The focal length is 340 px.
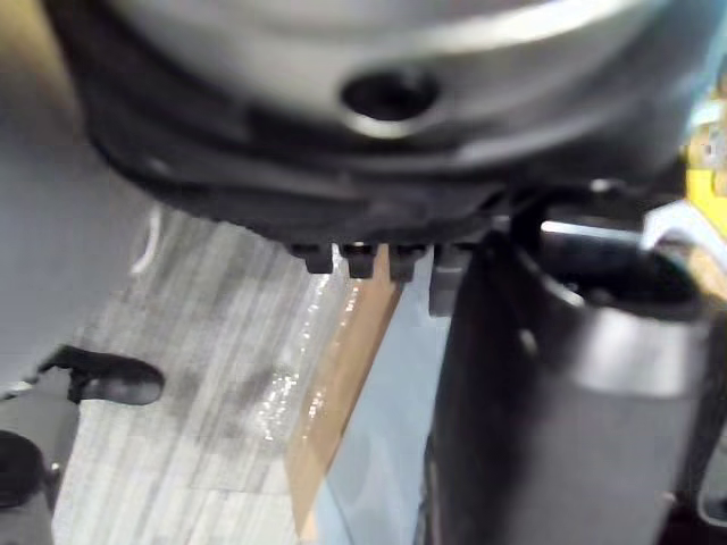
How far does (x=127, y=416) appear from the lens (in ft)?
1.982

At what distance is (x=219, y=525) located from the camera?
0.750 m

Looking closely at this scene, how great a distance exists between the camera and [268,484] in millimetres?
769

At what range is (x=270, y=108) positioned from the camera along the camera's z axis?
4.3 centimetres

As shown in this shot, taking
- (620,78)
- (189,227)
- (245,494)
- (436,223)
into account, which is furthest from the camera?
(245,494)

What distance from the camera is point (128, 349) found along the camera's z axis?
1.883 ft

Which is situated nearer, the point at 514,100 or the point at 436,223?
the point at 514,100

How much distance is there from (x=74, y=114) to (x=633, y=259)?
0.145 metres

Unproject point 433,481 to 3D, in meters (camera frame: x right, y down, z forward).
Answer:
(0.012, 0.041, 0.073)

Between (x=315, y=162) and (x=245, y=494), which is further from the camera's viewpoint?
(x=245, y=494)

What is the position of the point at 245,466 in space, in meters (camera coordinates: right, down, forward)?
(-0.286, 0.376, 0.728)

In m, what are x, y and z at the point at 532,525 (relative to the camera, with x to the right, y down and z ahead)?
(0.023, 0.036, 0.052)

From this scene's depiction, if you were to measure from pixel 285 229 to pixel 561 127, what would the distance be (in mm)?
54

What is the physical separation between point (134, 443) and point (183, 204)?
2.491 ft

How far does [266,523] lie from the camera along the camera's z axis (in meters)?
0.804

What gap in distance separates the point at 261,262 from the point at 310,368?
247 mm

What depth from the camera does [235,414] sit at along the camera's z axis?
26.89 inches

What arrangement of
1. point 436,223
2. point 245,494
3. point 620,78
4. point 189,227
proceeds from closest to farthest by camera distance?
point 620,78
point 436,223
point 189,227
point 245,494

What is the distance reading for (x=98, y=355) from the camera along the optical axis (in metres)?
0.554

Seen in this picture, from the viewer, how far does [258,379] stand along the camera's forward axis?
68.0 centimetres

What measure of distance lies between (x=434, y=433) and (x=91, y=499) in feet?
2.805

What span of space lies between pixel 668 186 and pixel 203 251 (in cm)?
62.7
